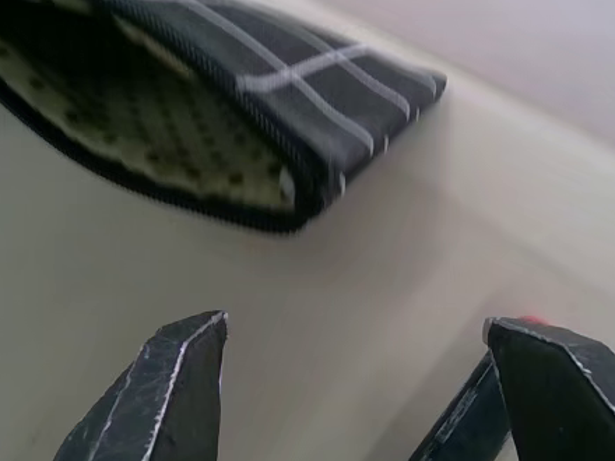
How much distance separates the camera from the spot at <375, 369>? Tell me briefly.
Seen from the camera, the spot at <375, 369> lies at a depth of 16.4 centimetres.
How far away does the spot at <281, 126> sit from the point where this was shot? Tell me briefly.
In camera coordinates, the spot at <281, 126> has a depth of 14.2 centimetres.
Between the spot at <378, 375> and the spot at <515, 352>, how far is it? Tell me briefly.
The straight-line distance between the spot at <515, 352> and the spot at <378, 375> is 7.8 centimetres.
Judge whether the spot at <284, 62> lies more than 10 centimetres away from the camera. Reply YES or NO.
YES
